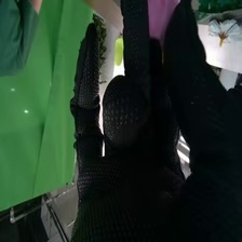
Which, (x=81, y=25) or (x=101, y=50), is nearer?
(x=81, y=25)

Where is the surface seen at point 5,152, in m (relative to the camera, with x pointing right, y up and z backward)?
(-1.002, -0.158, -1.033)

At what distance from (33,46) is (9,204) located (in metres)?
0.851

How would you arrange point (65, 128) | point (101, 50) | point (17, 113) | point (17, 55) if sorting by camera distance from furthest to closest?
point (101, 50), point (65, 128), point (17, 113), point (17, 55)

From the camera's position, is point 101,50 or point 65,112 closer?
point 65,112

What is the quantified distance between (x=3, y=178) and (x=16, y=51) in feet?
2.631

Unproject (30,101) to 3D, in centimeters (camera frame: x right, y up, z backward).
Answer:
(-83.1, 9.7, -109.7)

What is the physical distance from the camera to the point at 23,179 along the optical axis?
117.9 cm

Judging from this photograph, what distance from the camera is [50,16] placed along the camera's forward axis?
3.506 feet

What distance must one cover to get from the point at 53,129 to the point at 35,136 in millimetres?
168

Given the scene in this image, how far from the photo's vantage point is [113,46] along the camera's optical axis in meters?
3.073

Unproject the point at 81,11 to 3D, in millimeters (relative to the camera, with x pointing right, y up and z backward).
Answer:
(-424, 637, -1262)

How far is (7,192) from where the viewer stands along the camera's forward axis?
109.2 cm

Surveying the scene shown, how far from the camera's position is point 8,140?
40.74 inches

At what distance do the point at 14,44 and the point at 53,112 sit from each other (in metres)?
0.686

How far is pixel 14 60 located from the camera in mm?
647

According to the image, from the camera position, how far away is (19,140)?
1096 millimetres

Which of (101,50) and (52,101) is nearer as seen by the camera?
(52,101)

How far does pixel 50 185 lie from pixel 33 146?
0.344 meters

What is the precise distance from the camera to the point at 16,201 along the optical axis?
116.3 cm

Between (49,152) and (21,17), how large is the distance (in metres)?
0.891

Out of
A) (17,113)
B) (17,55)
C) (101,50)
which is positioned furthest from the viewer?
(101,50)

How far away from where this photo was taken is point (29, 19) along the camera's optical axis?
65.8cm
